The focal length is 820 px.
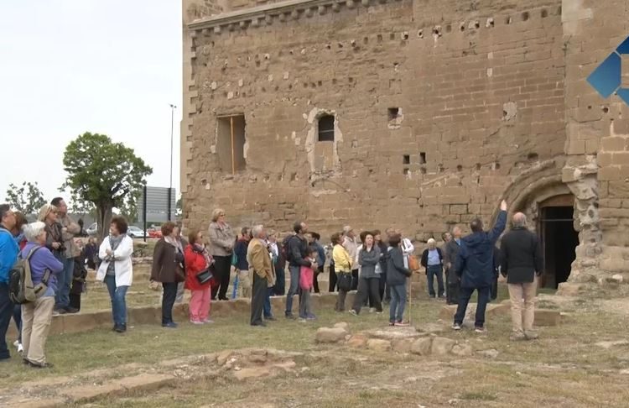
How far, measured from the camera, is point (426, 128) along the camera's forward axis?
20.2 metres

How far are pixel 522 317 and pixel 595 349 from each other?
4.12 feet

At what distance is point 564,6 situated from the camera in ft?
53.2

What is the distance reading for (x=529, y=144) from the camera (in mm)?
18672

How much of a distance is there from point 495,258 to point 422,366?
21.7 feet

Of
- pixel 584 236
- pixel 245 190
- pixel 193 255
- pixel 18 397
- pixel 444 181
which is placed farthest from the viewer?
pixel 245 190

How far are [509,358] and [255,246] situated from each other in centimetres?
419

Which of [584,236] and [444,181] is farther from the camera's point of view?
[444,181]

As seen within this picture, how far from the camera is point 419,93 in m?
20.3

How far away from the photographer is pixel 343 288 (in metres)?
13.7

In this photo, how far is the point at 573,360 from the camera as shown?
331 inches

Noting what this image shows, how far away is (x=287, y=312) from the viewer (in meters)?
12.9

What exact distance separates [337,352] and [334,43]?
14.3 metres

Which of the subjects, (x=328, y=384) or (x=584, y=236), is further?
(x=584, y=236)

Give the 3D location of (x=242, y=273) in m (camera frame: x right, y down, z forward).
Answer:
(-1.35, 1.30, 15.40)

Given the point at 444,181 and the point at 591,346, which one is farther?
the point at 444,181

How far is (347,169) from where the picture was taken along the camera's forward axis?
71.1ft

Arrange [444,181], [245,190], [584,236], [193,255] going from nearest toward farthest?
1. [193,255]
2. [584,236]
3. [444,181]
4. [245,190]

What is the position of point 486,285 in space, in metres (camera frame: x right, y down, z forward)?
(2.16, 1.03, 10.30)

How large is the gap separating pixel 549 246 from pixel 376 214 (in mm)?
4352

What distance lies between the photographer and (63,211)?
10.7 metres

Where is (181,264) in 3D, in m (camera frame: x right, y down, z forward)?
(-1.85, 0.83, 11.37)

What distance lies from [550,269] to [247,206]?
8718 mm
